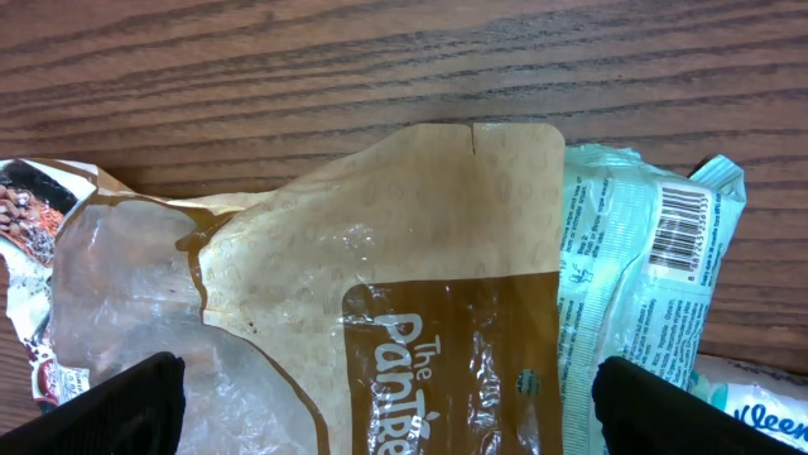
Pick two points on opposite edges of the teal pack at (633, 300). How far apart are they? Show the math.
Real span: about 4.4 cm
Opposite edges: (559, 298), (710, 304)
Apparent span = sqrt((710 - 559)^2 + (304 - 298)^2) = 151 px
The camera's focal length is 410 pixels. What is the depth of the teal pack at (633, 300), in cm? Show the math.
Distance from the camera = focal length * real span / apparent span = 410 * 4.4 / 151 = 11.9 cm
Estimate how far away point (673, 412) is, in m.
0.069
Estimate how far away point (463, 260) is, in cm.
11.4
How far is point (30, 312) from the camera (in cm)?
16.2
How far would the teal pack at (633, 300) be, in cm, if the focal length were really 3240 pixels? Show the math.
Distance from the camera = focal length * real span / apparent span = 3240 * 4.4 / 151 = 94.4 cm
